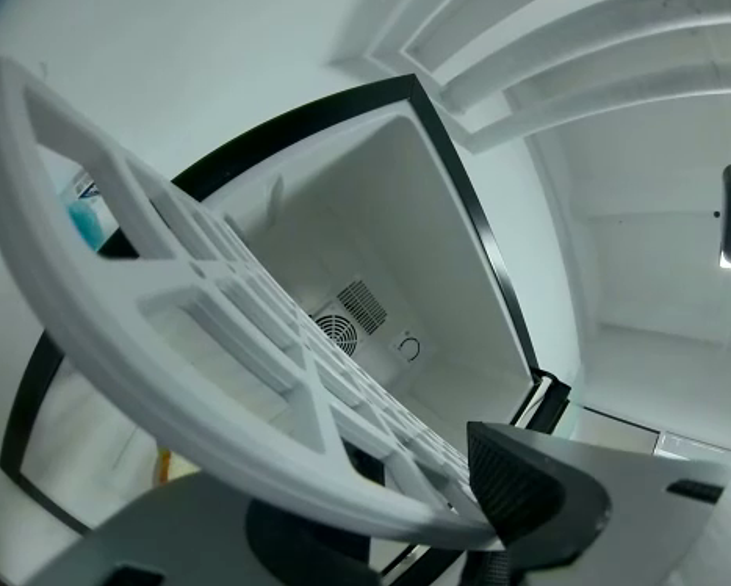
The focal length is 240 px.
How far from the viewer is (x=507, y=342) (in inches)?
9.78

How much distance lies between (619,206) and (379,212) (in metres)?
2.10

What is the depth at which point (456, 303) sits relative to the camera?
0.28 m

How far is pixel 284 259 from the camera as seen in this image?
336 mm

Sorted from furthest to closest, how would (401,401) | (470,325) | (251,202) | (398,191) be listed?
(401,401) → (470,325) → (398,191) → (251,202)

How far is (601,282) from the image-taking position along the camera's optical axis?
164.9 centimetres

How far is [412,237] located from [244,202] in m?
0.17

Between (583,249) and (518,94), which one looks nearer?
(518,94)

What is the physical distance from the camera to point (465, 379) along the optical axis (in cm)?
34.4

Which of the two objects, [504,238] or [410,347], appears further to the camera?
[504,238]

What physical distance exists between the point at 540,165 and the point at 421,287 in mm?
1510

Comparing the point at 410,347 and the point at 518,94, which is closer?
the point at 410,347

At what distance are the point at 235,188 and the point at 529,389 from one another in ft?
1.27

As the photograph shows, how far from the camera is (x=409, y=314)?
41.1 cm

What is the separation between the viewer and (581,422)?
5.801 feet

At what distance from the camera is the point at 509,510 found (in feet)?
0.17

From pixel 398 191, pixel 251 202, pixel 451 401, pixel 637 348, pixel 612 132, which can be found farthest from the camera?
pixel 637 348

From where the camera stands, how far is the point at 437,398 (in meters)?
0.35

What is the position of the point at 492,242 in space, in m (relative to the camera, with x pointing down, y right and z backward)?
(-0.051, 0.119, -0.201)

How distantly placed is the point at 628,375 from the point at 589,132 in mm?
2355

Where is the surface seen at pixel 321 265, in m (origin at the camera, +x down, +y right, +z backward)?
(-0.040, -0.065, -0.355)

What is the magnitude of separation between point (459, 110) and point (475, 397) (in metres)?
1.07

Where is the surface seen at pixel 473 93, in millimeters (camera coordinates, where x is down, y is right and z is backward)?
(-780, 366, -688)
